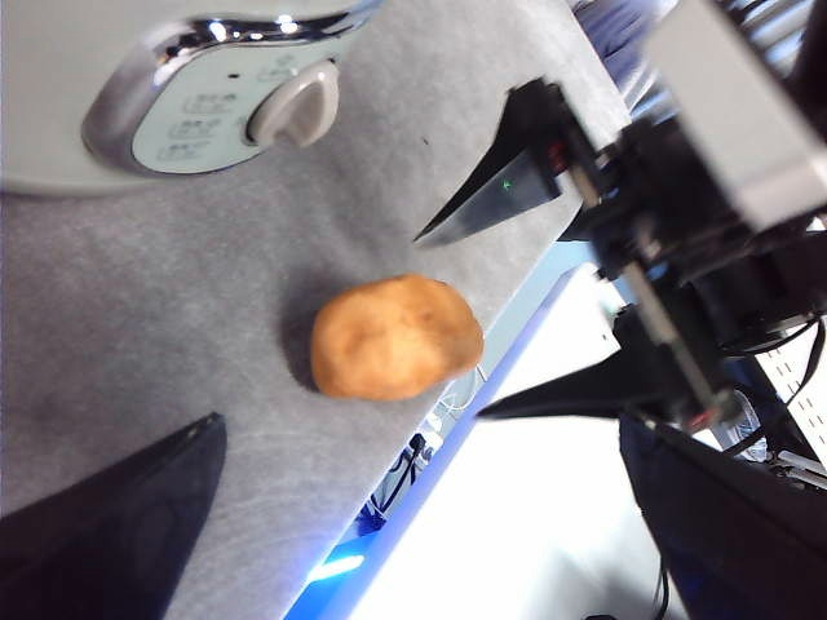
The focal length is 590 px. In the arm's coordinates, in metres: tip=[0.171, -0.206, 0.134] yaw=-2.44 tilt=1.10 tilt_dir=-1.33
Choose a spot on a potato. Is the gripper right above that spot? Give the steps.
Potato: pixel (394, 336)
Going straight down, the gripper lands at: (190, 529)
Error right in the picture: about 0.056 m
Error up in the picture: about 0.081 m
Picture right, in the arm's axes = (cos(yaw), sin(yaw)) = (cos(-2.44), sin(-2.44)) = (-0.764, -0.645)
Picture up, in the arm's axes = (-sin(yaw), cos(yaw)) = (0.645, -0.764)
Move = error right * picture right + error up * picture up = 0.056 * (-0.764, -0.645) + 0.081 * (0.645, -0.764) = (0.009, -0.098) m
Target = tip + move = (0.171, -0.206) + (0.009, -0.098) = (0.180, -0.304) m
Length of the move = sqrt(0.009^2 + (-0.098)^2) = 0.098 m
Lined up (within 0.02 m)? 0.098 >= 0.02, so no
